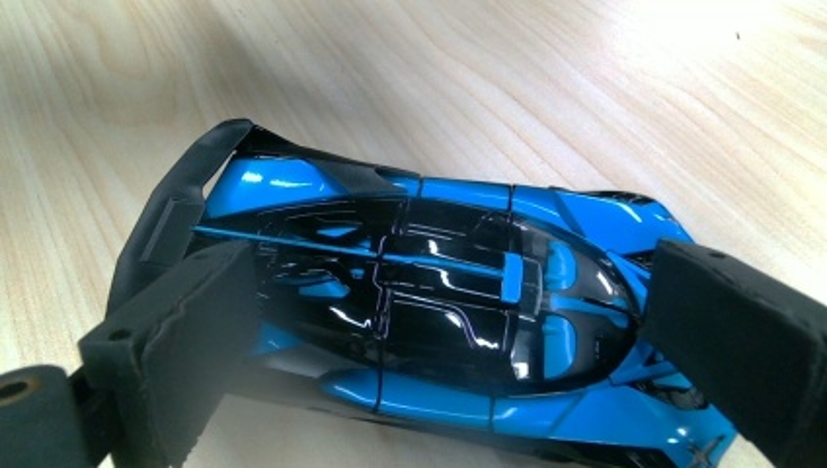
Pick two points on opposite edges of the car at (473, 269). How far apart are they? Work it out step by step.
Physical span ≈ 6.2 cm
Edge pixels: (446, 425), (489, 181)
Span in the image = sqrt((489 - 446)^2 + (425 - 181)^2) = 248 px
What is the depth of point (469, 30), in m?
0.18
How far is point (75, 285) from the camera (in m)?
0.13
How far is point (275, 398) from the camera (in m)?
0.10
